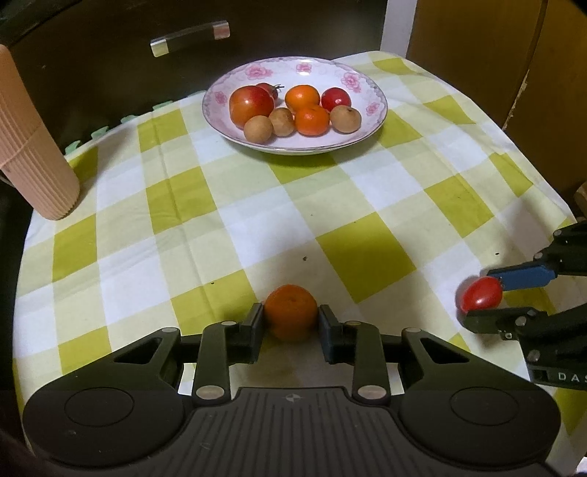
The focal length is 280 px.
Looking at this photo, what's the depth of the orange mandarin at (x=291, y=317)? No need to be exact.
143 millimetres.
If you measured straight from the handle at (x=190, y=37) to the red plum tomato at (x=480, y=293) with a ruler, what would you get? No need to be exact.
364 millimetres.
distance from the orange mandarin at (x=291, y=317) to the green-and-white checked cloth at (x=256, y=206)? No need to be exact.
105 millimetres.
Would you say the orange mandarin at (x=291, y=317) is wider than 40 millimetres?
No.
